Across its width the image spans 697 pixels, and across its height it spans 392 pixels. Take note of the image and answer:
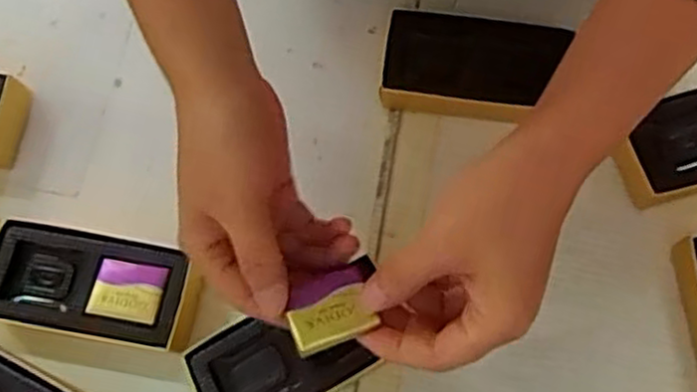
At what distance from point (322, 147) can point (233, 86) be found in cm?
13.4

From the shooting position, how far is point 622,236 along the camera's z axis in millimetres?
412

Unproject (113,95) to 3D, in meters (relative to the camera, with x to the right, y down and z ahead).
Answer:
(-0.155, -0.068, 0.467)

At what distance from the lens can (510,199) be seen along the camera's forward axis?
0.29 metres

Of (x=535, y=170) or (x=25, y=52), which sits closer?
(x=535, y=170)

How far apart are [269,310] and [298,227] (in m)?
0.05

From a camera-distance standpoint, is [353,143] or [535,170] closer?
[535,170]

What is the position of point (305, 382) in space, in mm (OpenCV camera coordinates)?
(-21, 95, 369)

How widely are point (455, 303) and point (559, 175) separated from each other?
0.08 metres

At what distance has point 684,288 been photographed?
1.308 feet

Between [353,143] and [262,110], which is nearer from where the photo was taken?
[262,110]

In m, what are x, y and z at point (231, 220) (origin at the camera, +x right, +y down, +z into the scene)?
(-0.050, 0.010, 0.304)

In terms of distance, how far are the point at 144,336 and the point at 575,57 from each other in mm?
264

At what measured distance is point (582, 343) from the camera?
395mm

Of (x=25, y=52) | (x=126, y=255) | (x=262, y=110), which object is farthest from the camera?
(x=25, y=52)

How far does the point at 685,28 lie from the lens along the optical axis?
0.897ft

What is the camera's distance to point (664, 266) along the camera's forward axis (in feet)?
1.33

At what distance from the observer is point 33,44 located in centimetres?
47.9

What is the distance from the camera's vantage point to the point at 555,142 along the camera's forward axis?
0.28 meters

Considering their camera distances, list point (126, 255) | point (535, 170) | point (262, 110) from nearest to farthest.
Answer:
point (535, 170) < point (262, 110) < point (126, 255)

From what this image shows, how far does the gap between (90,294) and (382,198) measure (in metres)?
0.17

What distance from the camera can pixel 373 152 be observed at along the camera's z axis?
0.44 meters
